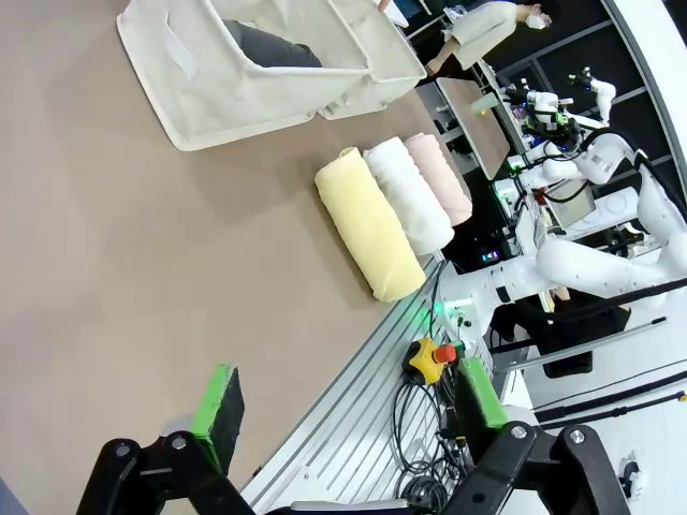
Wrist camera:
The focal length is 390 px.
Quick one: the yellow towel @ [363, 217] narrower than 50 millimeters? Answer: no
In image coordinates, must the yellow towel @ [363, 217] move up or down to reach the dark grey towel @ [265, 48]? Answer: up
